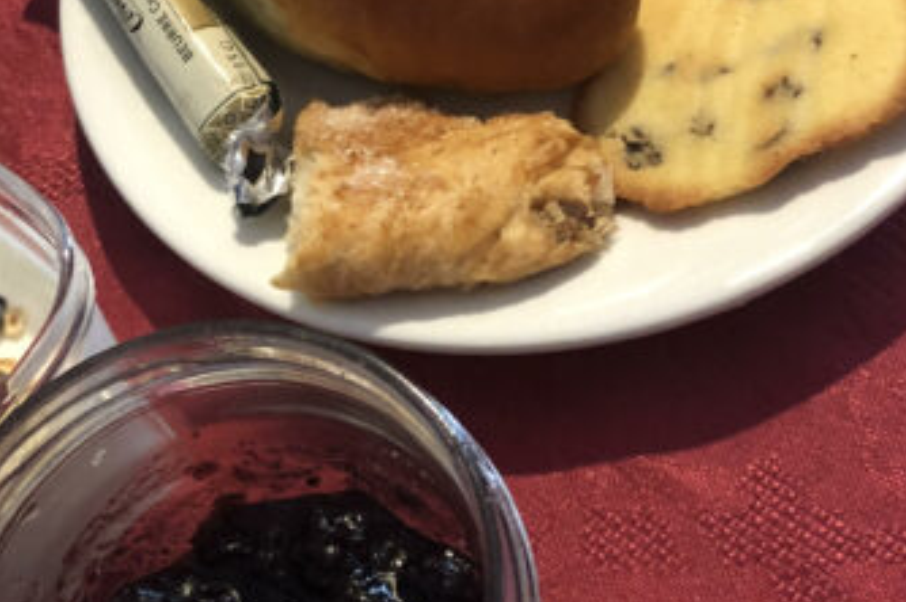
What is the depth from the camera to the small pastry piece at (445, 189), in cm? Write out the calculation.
Edge pixels: (289, 196), (616, 196)
Real span parallel to the image plane: about 5.9 cm
Apparent span = 616 - 289 = 327 px
Focal length: about 2000 px
Depth = focal length * real span / apparent span = 2000 * 5.9 / 327 = 36.1 cm
